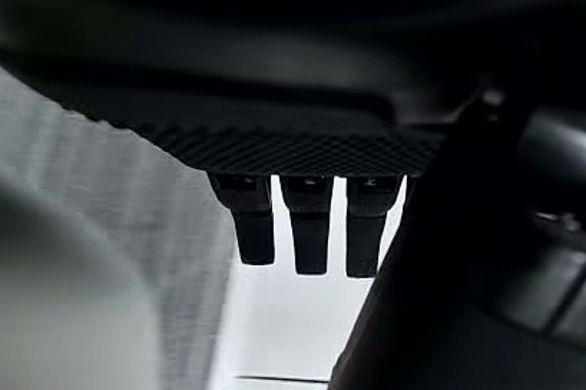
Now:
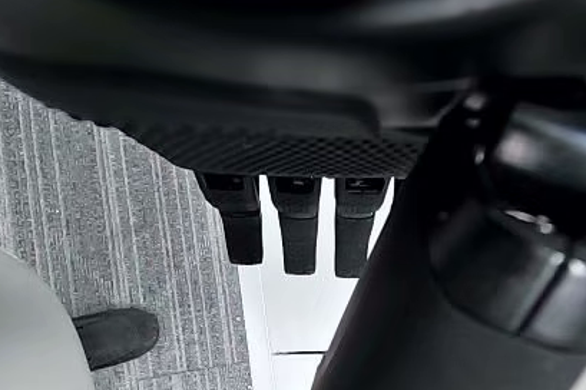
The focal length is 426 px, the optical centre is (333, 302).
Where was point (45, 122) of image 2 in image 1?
hidden
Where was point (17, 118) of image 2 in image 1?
hidden
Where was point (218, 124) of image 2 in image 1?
on the gripper
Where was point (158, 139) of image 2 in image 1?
on the gripper
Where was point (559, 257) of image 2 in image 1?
moved
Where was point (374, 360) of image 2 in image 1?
on the gripper
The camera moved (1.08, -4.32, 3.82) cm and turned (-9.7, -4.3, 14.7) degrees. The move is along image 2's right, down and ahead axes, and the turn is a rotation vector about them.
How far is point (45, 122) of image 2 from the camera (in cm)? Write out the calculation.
In image 1: hidden, so can't triangulate
Estimated depth: about 54.2 cm
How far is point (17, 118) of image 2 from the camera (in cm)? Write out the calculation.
In image 1: hidden, so can't triangulate
Estimated depth: about 52.9 cm
